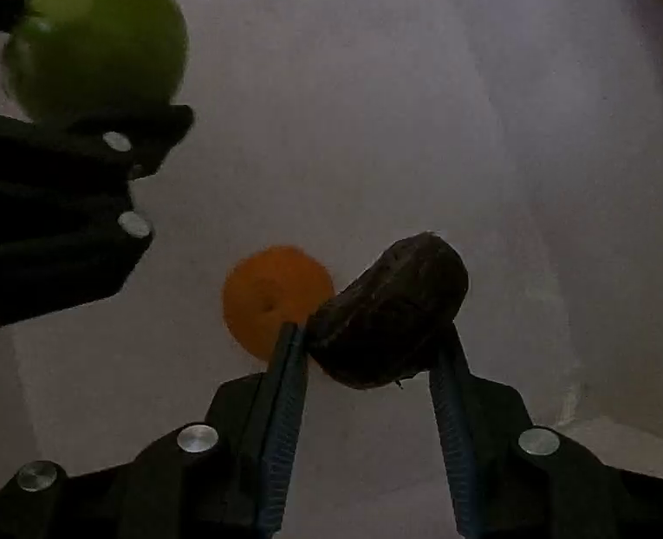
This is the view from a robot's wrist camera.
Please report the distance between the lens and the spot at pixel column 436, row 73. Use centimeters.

Looks like 22.6 centimeters.

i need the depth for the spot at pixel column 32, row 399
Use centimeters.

21.7 centimeters.

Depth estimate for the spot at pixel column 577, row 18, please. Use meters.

It's roughly 0.141 meters from the lens.

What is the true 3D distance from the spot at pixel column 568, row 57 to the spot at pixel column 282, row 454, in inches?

Just about 5.9 inches.

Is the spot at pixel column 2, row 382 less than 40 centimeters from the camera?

Yes

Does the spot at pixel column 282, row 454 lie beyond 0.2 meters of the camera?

No

